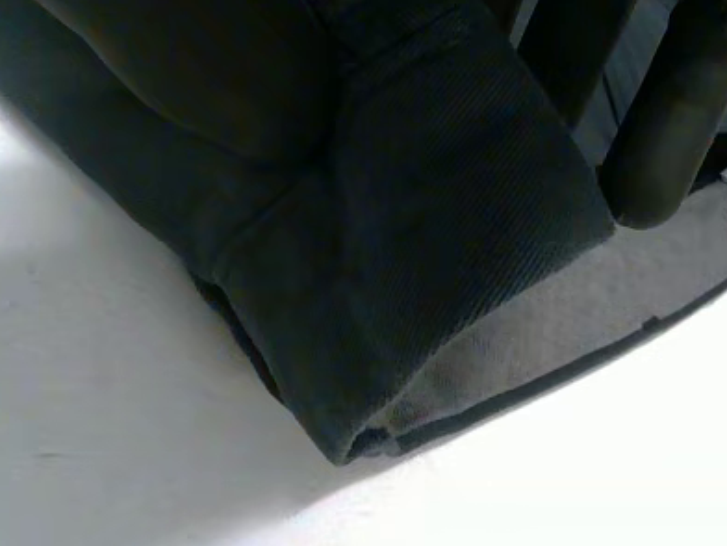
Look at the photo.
the surface at (x=642, y=533) distance to camera ... 19.1 cm.
the surface at (x=581, y=441) observed depth ... 19.4 cm.
further back: the surface at (x=663, y=502) or the surface at (x=713, y=346) ... The surface at (x=713, y=346).
Distance (the surface at (x=713, y=346), the surface at (x=581, y=441)) ... 10.3 cm.
the surface at (x=590, y=480) camera depth ... 19.0 cm.
distance from the surface at (x=590, y=480) to the surface at (x=642, y=533) ... 2.0 cm.
